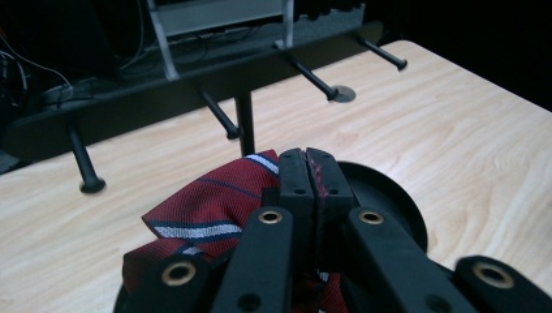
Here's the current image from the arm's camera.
Where along the depth axis is the surface at (50, 157), counting from the camera?
Around 13.5 centimeters
Would you say the surface at (54, 24) is behind the surface at (99, 252), depth-wise, from the camera's view?
Yep
Which one's nearer, the surface at (99, 282) or the surface at (52, 213)?
The surface at (99, 282)
